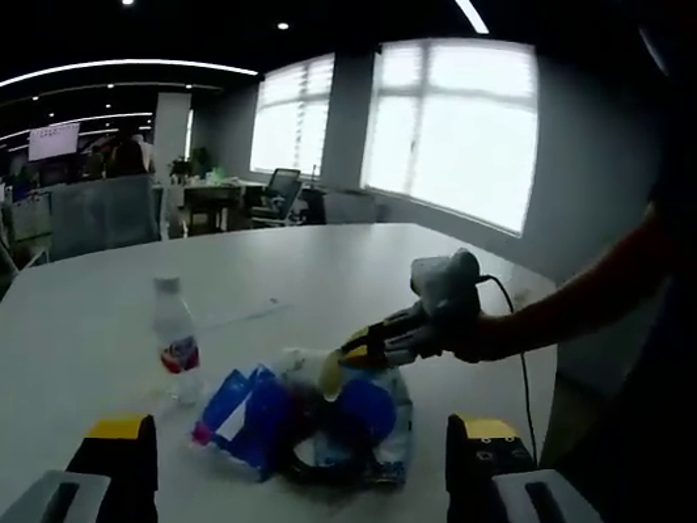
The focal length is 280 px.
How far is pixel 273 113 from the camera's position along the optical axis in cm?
363.5

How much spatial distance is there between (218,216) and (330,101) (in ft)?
6.20

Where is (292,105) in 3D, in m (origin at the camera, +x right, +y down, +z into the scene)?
(-0.696, -2.157, 3.317)

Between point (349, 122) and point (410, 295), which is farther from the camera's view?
point (349, 122)

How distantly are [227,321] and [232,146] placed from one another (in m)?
4.89

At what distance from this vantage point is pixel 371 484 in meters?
0.23

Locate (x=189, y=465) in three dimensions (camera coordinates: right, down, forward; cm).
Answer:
(-17.3, 22.7, 20.8)

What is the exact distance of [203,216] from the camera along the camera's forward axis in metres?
2.94

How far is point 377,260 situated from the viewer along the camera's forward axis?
895mm

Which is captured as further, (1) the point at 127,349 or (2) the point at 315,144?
(2) the point at 315,144

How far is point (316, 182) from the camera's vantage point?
10.558ft

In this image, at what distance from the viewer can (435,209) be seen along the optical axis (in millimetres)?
2259

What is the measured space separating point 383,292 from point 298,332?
0.27 meters

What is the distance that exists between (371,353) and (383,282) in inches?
16.33

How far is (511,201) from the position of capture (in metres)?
1.80

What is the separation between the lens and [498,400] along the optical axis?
373 millimetres

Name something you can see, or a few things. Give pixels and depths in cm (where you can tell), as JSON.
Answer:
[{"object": "cup", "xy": [313, 368], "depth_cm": 32.7}, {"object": "desk", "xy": [66, 337]}]
